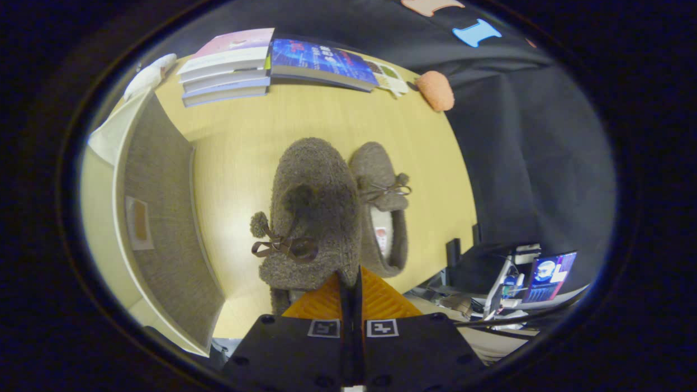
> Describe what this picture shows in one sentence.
A fisheye view from above a gripper shows a pair of fuzzy grey-brown slippers with bows on a light wooden surface, with stacked books, a grey fabric-lined bin and dark cloth around them.
> Which is nearest the camera out of the point at <212, 111> and the point at <484, 131>?
the point at <212, 111>
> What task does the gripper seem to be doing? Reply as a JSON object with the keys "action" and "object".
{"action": "picking up or placing", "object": "slipper"}
> Is the fuzzy brown slipper at <316, 212> less than 7 centimetres from the camera? Answer yes or no.
no
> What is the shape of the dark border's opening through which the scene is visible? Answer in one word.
Oval
> Going by depth from the camera, is the wooden table at <327, 122> the nearer one relative to the point at <373, 206>? Answer yes or no.
no
> I'd like the distance from the camera to the point at <378, 255>. [cm]
around 23.0 centimetres
